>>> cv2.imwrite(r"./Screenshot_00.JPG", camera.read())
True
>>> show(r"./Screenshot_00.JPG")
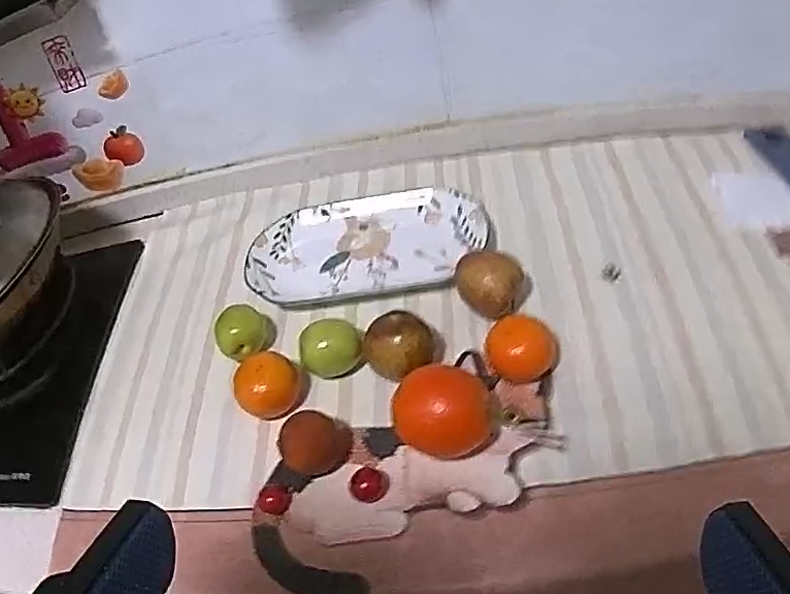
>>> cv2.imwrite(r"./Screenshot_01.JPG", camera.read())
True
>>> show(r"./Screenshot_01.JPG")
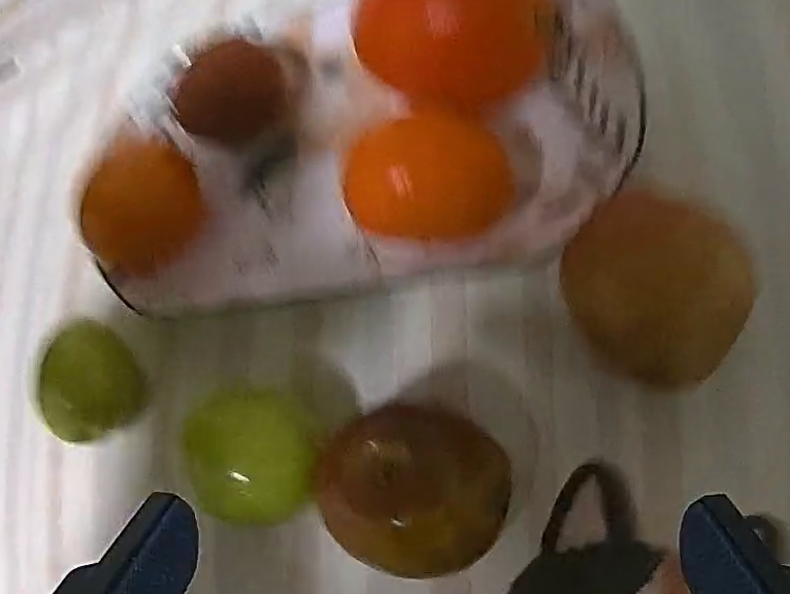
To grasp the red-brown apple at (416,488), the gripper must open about 0.065 m.
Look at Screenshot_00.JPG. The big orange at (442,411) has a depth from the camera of 0.495 m.
